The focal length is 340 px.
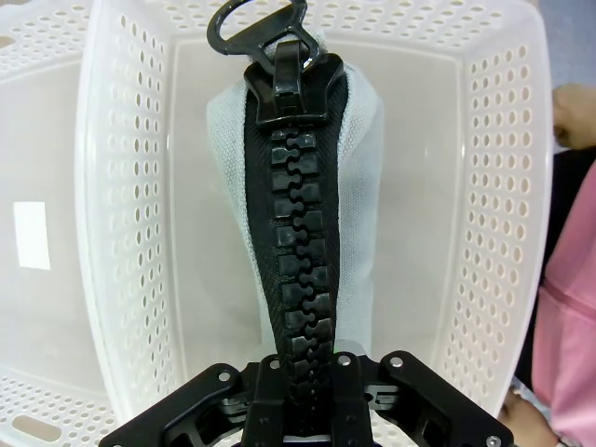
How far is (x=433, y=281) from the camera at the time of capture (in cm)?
21.0

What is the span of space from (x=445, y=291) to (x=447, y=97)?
0.128 metres

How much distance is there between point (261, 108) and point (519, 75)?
14.1 cm

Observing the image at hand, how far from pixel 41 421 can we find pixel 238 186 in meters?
0.260

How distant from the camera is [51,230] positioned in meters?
0.196

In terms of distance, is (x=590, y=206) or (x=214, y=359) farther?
(x=590, y=206)

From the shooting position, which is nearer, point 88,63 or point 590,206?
point 88,63

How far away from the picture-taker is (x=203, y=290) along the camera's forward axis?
20.9 centimetres

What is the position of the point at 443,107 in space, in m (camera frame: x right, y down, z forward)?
(0.092, -0.078, 0.191)

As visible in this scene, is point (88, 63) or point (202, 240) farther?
point (202, 240)

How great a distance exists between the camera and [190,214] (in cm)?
20.0

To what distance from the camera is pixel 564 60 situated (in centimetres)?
104.6

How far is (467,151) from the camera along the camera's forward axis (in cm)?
18.7

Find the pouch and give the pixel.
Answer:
(293, 214)

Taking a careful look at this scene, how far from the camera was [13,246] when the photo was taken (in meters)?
0.197

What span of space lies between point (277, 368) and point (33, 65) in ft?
0.835

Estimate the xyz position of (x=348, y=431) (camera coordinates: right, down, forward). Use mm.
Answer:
(12, 48, 71)

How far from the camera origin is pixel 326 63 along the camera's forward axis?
10.0cm
